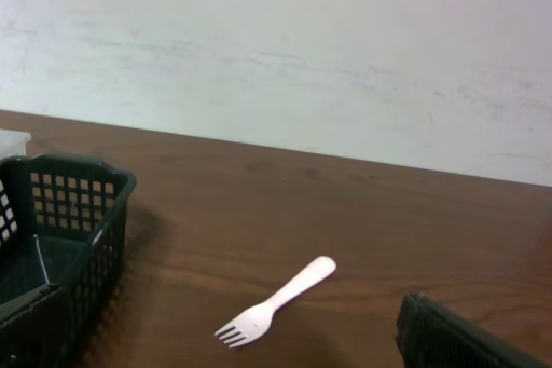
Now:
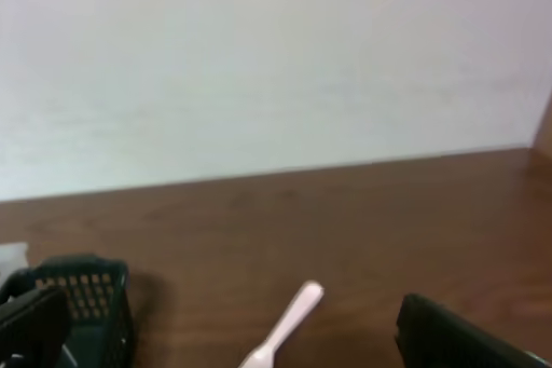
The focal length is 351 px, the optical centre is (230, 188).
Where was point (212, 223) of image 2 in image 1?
[226, 180]
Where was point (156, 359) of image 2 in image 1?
[141, 289]
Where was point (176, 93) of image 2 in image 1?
[220, 39]
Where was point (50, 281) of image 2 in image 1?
[46, 177]
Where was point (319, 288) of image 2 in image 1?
[333, 265]
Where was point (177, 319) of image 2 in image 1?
[171, 257]
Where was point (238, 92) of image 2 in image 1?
[285, 54]
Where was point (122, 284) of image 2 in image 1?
[125, 198]
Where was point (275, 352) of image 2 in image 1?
[275, 312]
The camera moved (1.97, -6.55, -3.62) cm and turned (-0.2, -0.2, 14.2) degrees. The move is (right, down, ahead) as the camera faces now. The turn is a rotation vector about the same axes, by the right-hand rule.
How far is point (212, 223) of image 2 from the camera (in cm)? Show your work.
In image 1: (226, 180)
Lens distortion: small
With the camera's turn undone = (226, 180) rotated by (0.2, 0.2, -14.2) degrees = (225, 180)
Shift in y = 180 - 223 = -43 px
Pixels from centre = 180 - 188 = -8 px
Depth = (focal length * move down - pixels from centre * move ahead) / shift = (351 * (-6.55) - (-8) * (-3.62)) / (-43) = (-2299.05 - 28.96) / (-43) = -2328.01 / (-43) = 54.1 cm
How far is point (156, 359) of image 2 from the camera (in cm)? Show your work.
In image 1: (141, 289)
Lens distortion: small
With the camera's turn undone = (141, 289) rotated by (0.2, 0.2, -14.2) degrees = (170, 306)
Shift in y = 306 - 359 = -53 px
Pixels from centre = 306 - 188 = 118 px
Depth = (focal length * move down - pixels from centre * move ahead) / shift = (351 * (-6.55) - 118 * (-3.62)) / (-53) = (-2299.05 - (-427.16)) / (-53) = -1871.89 / (-53) = 35.3 cm
